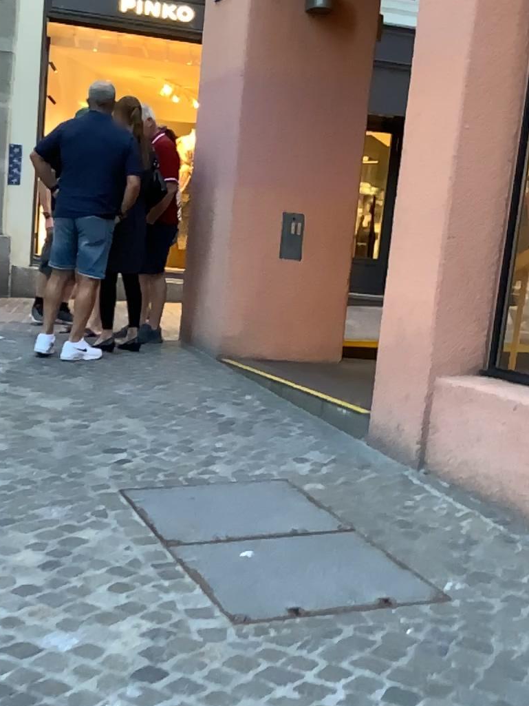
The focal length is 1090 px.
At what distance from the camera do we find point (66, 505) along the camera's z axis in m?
4.06

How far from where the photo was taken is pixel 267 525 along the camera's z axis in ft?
12.9

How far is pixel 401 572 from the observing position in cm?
353

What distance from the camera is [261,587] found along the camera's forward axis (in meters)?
3.31

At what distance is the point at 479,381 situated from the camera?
178 inches

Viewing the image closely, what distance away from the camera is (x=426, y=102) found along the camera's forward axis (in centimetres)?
476

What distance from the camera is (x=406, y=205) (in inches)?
192

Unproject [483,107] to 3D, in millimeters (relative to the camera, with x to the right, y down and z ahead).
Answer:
(930, -1031, 4727)

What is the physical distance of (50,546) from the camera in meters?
3.60

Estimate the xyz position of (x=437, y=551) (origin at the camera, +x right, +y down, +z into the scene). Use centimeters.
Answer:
(60, 69, 375)

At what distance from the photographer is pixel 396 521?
4051 millimetres
